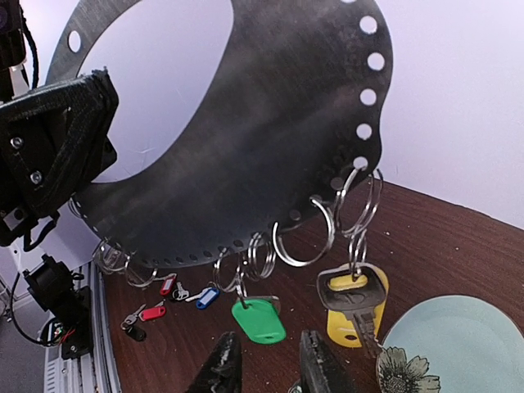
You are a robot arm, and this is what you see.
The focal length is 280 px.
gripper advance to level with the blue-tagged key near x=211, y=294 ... 28 centimetres
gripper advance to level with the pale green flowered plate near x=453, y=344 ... 10 centimetres
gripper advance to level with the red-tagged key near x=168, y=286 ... 31 centimetres
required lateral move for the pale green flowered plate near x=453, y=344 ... right
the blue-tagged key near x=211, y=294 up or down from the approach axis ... down
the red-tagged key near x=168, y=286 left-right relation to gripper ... left
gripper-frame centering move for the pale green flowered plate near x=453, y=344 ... right by 23 centimetres, down by 18 centimetres
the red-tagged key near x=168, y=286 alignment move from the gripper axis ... left by 18 centimetres, down by 26 centimetres
